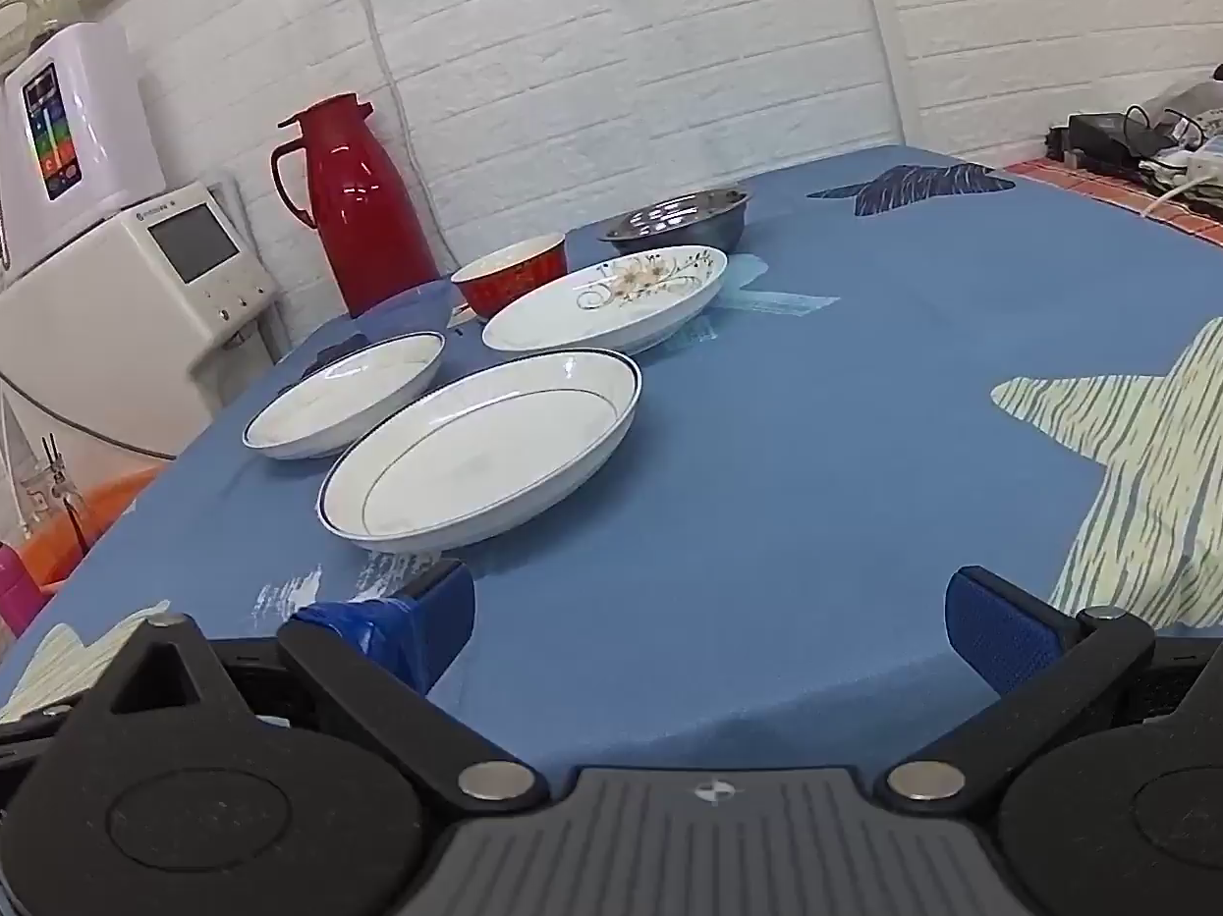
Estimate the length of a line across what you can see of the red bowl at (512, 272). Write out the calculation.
Actual size ≈ 10.0 cm
Edge pixels: (463, 301), (564, 246)
Apparent size = √((564 − 463)² + (301 − 246)²) = 115 px
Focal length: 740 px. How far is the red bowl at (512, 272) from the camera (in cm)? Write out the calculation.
Depth = focal length × actual size ÷ apparent size = 740 × 10.0 ÷ 115 = 64.3 cm
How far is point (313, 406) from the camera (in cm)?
53.9
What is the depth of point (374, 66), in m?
0.874
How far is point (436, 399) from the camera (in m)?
0.421
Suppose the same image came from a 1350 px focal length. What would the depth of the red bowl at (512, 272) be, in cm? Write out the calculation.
Depth = focal length × actual size ÷ apparent size = 1350 × 10.0 ÷ 115 = 117.4 cm
